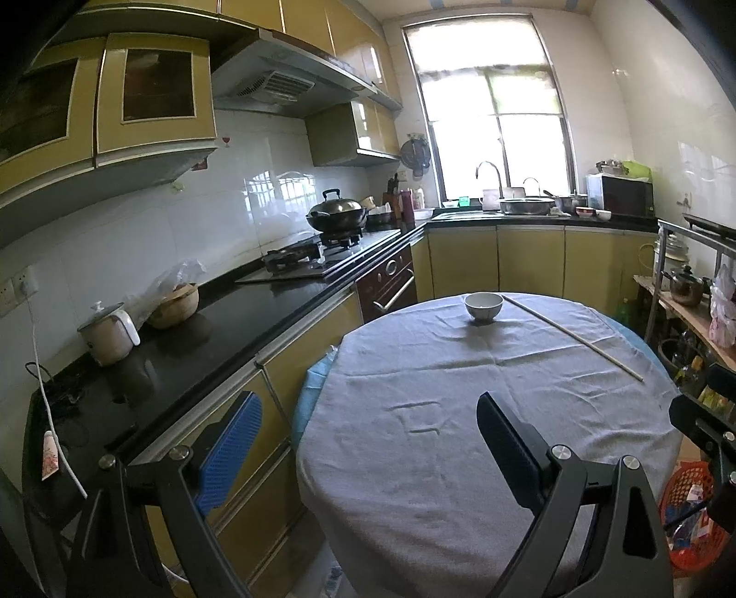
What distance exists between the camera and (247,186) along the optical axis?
1104mm

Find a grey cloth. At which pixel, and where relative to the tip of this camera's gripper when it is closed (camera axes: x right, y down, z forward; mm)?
(460, 414), offset (166, 141, 332)

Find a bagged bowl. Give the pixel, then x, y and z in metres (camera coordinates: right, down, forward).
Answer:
(177, 299), at (-0.519, -0.045, 0.649)

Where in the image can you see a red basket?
[690, 515]

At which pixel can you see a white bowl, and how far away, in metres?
[483, 306], 0.764 metres

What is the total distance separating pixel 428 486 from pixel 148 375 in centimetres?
55.1

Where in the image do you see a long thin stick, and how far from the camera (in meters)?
(574,336), 0.579 meters

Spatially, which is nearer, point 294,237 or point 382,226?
point 294,237

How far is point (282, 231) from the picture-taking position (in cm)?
134.7

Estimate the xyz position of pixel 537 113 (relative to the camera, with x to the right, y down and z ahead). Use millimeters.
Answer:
(1286, -1532, 1424)

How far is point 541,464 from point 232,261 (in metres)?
1.219

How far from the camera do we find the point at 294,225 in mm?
1420

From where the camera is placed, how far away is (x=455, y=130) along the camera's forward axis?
69.93 inches

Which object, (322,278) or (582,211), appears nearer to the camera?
(322,278)

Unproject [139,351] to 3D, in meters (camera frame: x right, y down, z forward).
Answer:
(-0.596, 0.092, 0.558)

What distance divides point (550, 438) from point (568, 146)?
86.91 inches

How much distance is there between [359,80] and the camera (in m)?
0.974

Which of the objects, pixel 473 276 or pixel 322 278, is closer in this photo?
pixel 322 278

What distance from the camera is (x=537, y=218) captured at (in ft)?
4.358

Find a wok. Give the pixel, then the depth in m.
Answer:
[338, 214], 1.238 m

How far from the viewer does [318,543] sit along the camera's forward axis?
0.664 metres

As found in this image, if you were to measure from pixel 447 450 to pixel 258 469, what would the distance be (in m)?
0.396

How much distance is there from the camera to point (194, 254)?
904 mm
